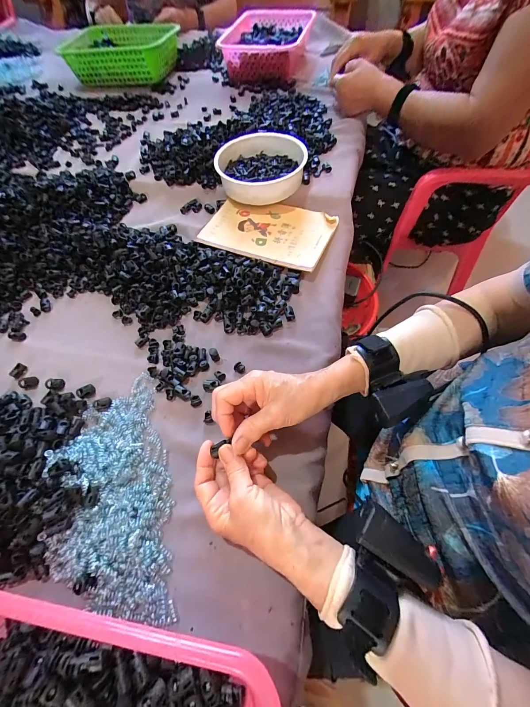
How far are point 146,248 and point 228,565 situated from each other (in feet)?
1.433

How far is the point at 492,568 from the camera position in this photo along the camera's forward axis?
236 mm

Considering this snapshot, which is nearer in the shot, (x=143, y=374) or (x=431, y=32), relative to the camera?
(x=143, y=374)

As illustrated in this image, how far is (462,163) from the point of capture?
0.605 metres

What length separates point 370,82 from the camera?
61.9cm

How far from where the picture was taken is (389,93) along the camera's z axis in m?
0.660

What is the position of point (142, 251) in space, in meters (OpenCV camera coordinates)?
(-0.192, -0.159, 0.453)

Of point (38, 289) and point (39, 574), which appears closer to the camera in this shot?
point (39, 574)

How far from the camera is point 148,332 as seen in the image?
0.421 meters

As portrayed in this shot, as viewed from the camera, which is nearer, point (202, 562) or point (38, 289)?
point (202, 562)

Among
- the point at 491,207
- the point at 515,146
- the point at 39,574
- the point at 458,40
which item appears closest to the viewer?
the point at 39,574

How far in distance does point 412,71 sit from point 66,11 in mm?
1901

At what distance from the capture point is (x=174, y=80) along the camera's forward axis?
799mm

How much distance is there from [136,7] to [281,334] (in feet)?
4.750

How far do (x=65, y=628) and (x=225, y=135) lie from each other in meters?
0.733

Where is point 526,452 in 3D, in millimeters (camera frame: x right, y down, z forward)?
(185, 70, 205)

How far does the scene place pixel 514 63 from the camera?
0.466 metres

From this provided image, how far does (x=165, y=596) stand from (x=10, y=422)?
0.261 m

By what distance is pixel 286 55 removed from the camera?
0.765 metres

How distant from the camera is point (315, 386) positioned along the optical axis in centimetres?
29.1

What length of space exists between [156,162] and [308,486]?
2.094 feet

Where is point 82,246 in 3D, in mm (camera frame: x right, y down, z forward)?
(-295, -173, 468)

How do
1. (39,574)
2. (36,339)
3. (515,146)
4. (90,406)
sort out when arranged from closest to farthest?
(39,574) → (90,406) → (36,339) → (515,146)
